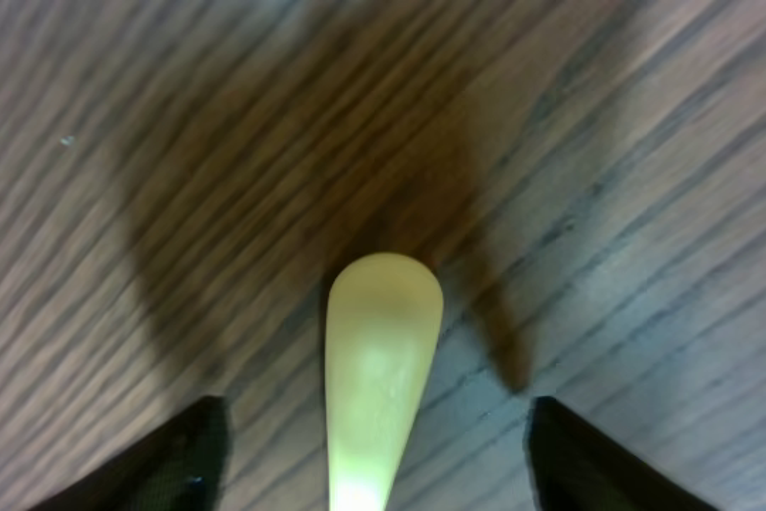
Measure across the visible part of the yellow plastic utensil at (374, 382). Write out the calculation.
Physical size ≈ 2.0 cm
Edge pixels: (325, 380), (424, 384)
Size in the image = √((424 − 325)² + (384 − 380)²) = 99 px
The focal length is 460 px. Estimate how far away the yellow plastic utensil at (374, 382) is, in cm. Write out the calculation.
Distance = focal length × physical size / size in the image = 460 × 2.0 / 99 = 9.3 cm
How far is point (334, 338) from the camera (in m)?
0.091
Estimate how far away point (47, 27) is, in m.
0.076
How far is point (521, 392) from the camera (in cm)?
10.3
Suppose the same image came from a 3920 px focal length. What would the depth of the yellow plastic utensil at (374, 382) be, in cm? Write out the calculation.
Distance = focal length × physical size / size in the image = 3920 × 2.0 / 99 = 79.2 cm
